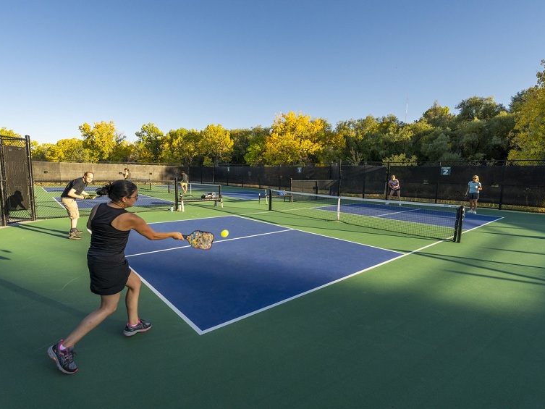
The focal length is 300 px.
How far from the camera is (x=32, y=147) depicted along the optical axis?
6490cm

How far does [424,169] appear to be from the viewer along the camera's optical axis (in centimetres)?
2012

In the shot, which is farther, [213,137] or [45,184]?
[213,137]

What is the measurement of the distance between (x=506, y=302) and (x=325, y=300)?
2954mm

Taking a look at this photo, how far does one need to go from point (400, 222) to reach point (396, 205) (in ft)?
21.5

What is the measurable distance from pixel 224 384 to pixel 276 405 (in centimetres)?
56

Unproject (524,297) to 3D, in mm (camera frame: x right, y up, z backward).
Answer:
(4277, -1587, -5211)

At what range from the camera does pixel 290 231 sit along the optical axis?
33.3 feet

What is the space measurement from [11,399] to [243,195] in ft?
73.8

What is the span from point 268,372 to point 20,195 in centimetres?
1217

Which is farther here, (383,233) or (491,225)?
(491,225)

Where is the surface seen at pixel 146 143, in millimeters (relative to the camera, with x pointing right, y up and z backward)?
(-24401, 11771, -56732)

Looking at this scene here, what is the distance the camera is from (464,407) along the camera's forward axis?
2.76m

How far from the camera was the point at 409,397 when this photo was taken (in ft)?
9.38

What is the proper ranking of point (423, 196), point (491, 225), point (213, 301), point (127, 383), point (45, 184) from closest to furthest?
point (127, 383), point (213, 301), point (491, 225), point (423, 196), point (45, 184)

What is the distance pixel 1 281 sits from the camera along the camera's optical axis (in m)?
5.29

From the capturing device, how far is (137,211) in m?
14.0

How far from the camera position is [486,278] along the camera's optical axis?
6.09 m

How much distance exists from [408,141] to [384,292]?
35.5 m

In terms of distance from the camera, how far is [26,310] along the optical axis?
4.27m

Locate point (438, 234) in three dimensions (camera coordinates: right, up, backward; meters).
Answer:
(5.56, -1.01, -10.16)

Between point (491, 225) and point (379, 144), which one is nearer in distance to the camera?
point (491, 225)

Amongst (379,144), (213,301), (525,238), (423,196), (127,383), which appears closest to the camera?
(127,383)
